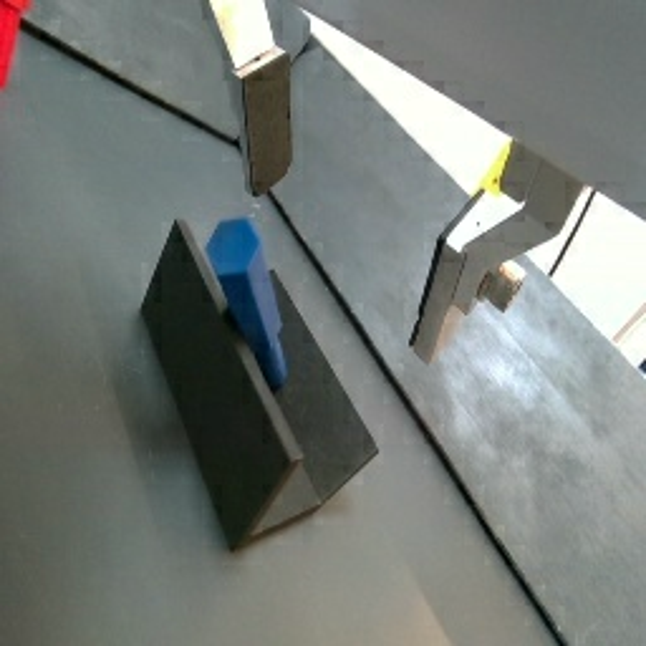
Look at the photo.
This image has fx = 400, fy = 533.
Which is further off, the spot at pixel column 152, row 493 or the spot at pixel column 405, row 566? The spot at pixel column 405, row 566
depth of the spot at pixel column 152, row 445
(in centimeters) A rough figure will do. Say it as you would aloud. Eighteen centimetres
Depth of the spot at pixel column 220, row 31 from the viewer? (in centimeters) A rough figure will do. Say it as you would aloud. Thirteen centimetres
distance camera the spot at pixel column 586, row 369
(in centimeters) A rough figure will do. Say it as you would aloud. Thirty-eight centimetres
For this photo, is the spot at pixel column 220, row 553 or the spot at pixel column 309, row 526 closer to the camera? The spot at pixel column 220, row 553
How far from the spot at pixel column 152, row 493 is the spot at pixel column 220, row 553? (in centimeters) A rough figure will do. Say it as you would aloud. Three centimetres
